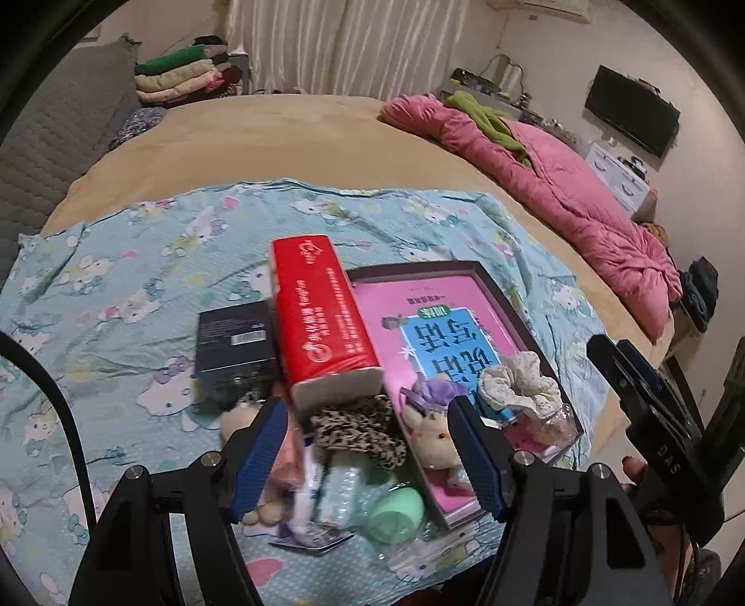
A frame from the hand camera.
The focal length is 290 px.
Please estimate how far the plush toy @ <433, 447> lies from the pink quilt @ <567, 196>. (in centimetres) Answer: Approximately 84.7 centimetres
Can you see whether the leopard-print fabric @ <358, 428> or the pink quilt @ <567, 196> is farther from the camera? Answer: The pink quilt
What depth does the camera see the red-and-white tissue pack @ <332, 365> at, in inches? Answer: Approximately 8.1 inches
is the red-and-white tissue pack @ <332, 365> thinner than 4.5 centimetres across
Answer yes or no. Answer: No
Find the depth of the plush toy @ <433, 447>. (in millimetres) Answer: Approximately 224 millimetres
